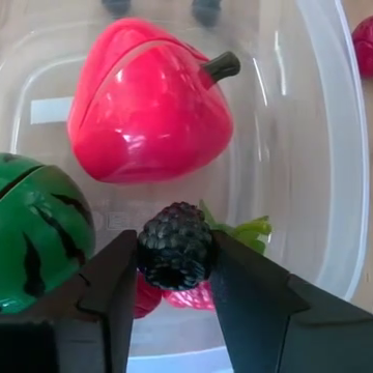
the glossy red pepper at (145, 104) est. width:
5.2 centimeters.
camera-to-bumpy blackberry at (174, 246) distance:
9.3 centimeters.
